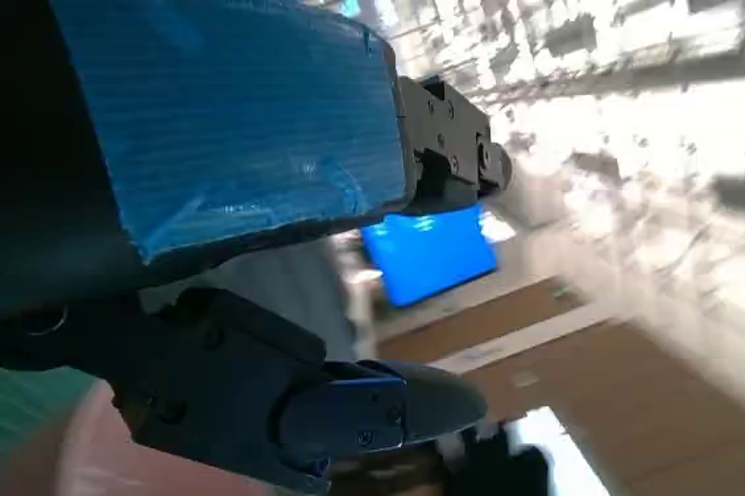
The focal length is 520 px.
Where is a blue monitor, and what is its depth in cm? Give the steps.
Position in the image: (426, 256)
Opposite edges: (380, 267), (480, 227)
Apparent span = sqrt((480 - 380)^2 + (267 - 227)^2) = 108 px
True span ≈ 31.0 cm
Depth = focal length * true span / apparent span = 520 * 31.0 / 108 = 149.3 cm
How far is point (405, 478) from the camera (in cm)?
305.4
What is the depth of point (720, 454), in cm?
268.3
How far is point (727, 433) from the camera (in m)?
2.779
